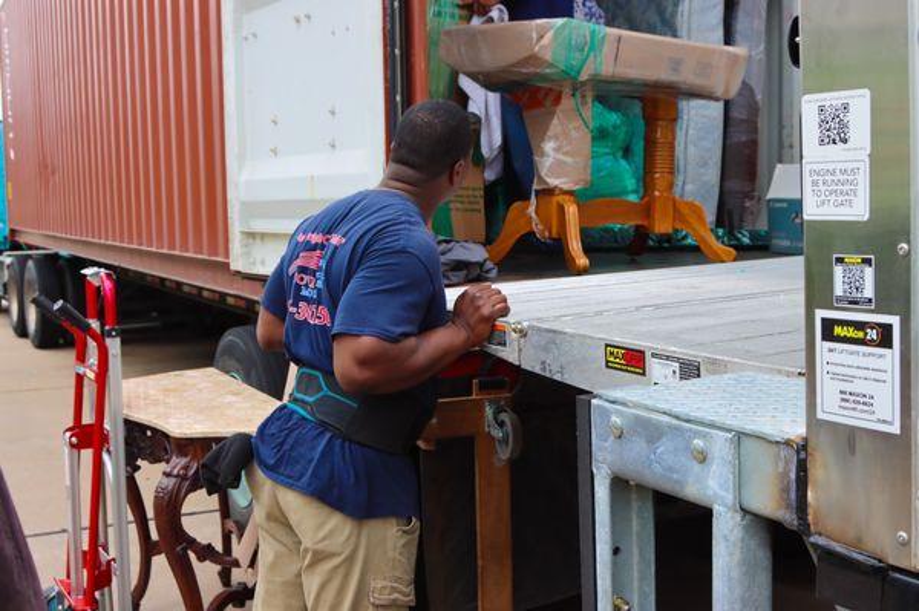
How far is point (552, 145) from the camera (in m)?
3.695
